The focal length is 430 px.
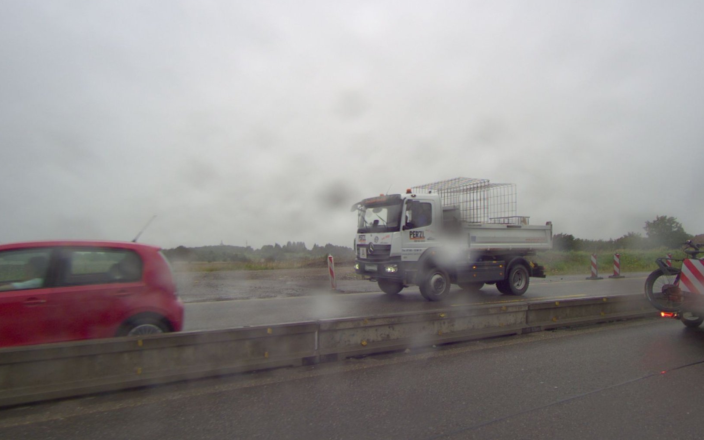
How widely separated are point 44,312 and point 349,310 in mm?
5718

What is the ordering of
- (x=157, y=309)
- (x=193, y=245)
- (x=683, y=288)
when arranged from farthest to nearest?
(x=683, y=288), (x=193, y=245), (x=157, y=309)

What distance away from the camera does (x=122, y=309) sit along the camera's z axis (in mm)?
4970

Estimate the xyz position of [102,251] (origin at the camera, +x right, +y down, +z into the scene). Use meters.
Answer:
(-2.86, 0.35, 4.93)

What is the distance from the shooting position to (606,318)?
6470mm

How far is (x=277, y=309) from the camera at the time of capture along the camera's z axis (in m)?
5.88

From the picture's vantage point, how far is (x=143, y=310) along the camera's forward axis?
505cm

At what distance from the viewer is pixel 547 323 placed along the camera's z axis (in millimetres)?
7454

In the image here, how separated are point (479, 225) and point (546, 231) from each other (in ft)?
10.0

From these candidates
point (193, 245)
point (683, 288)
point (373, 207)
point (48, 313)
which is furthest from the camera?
point (373, 207)

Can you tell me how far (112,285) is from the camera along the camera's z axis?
4883mm

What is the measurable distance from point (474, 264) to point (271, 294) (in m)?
8.16

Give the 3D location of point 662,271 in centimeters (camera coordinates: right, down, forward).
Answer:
(459, 74, 624)

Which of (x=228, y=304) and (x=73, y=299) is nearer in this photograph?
(x=73, y=299)

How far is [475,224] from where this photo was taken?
41.4ft

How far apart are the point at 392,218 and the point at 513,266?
3934mm

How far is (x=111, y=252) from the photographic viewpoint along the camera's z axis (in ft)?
20.1

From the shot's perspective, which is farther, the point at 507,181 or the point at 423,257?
the point at 507,181

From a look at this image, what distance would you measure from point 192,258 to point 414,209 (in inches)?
298

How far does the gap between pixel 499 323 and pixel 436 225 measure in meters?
5.22

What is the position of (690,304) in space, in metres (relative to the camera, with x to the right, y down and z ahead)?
(4.60, 1.10, 5.72)

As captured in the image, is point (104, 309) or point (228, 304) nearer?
point (104, 309)

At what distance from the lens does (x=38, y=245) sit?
4633mm
